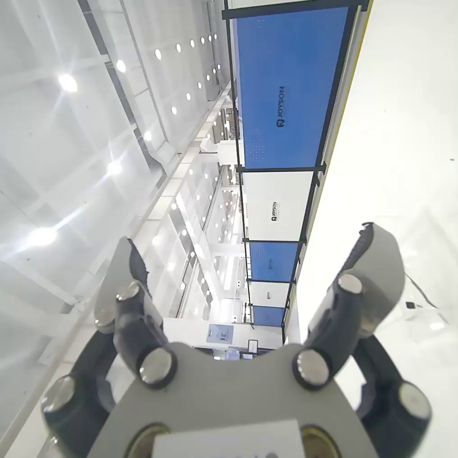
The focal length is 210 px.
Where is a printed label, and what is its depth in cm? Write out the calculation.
Pixel: (224, 446)
Opposite edges: (152, 447), (303, 447)
Size in the image = 303 - 152 = 151 px
Real size ~ 3.3 cm
Distance from the camera = focal length * real size / size in the image = 210 * 3.3 / 151 = 4.6 cm
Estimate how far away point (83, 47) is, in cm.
298.7
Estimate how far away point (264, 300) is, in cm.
481.7
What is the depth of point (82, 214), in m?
3.50
